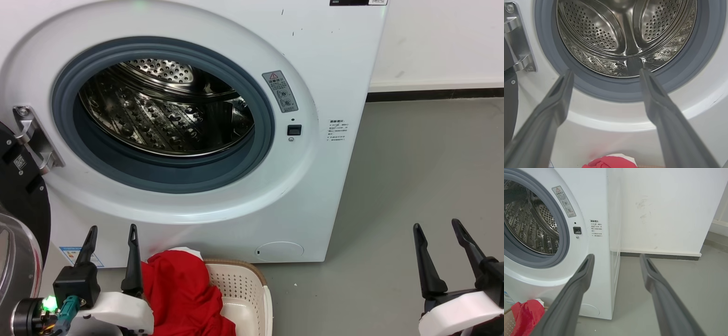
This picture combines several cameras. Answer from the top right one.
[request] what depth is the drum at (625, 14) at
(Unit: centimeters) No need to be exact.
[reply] 64 cm.
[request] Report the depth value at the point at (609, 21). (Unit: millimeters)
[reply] 658 mm.
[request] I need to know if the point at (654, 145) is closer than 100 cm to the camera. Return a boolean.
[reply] True
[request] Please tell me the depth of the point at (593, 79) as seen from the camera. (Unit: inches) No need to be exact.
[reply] 16 in.
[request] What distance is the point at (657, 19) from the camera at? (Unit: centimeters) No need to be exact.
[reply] 67 cm.
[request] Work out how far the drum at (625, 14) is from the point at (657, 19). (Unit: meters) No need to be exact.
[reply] 0.13 m.
